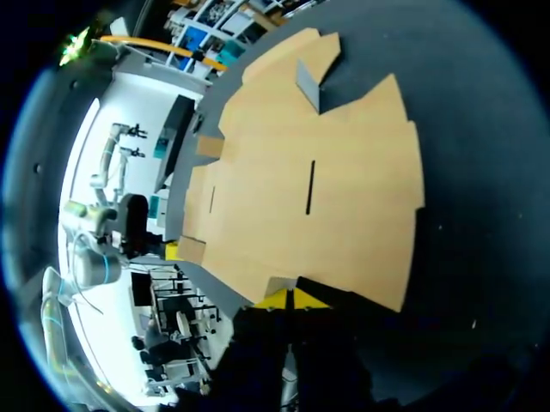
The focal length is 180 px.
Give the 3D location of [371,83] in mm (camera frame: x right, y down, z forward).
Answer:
(70, -115, 106)

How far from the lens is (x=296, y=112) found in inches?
6.37

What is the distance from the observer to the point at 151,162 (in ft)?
7.41

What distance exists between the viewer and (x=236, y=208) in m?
0.21

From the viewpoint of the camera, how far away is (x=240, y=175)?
216 millimetres

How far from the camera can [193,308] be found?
1.54 m

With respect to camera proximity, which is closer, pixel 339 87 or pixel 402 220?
pixel 402 220

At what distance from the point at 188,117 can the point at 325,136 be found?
150.1 centimetres

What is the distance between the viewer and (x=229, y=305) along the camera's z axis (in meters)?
0.20

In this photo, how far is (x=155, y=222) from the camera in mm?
2244

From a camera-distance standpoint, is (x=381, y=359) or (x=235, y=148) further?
(x=235, y=148)

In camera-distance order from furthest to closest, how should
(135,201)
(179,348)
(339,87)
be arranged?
(179,348) → (135,201) → (339,87)

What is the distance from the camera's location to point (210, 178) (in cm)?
29.1

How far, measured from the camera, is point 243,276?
18.3 centimetres

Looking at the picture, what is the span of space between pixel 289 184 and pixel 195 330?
3126 millimetres

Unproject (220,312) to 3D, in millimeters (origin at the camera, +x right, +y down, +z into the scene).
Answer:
(-757, 1030, 1738)

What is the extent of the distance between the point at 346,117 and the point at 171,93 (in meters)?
3.87

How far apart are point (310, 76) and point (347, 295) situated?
18.1 centimetres

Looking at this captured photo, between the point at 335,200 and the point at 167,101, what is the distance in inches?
149.30

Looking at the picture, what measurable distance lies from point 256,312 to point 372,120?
0.14m

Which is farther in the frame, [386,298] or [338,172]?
[338,172]

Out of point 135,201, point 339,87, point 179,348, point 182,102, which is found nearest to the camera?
point 339,87

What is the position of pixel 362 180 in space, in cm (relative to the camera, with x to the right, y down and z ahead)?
(4.9, -2.6, 10.9)
